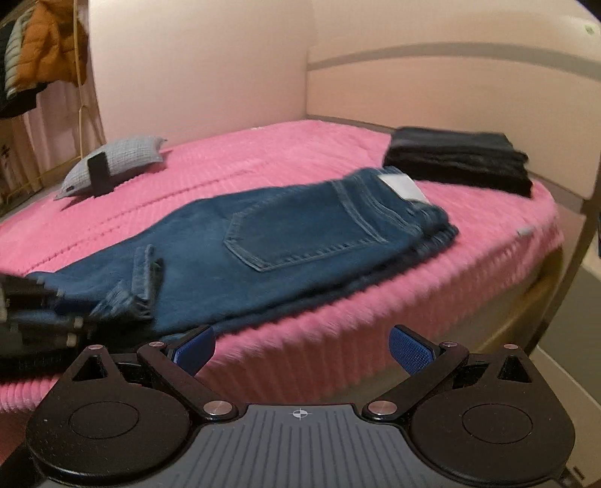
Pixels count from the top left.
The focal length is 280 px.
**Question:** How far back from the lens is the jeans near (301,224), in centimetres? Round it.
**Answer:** Roughly 35 cm.

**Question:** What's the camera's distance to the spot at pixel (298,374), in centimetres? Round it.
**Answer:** Looks like 24 cm.

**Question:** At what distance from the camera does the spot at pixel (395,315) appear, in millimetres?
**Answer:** About 260 mm from the camera.

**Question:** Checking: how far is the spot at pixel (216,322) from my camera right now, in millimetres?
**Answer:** It's 236 mm away.

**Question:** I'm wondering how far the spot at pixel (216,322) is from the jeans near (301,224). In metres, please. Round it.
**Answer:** roughly 0.17 m

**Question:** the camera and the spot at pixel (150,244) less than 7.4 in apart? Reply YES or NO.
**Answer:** NO

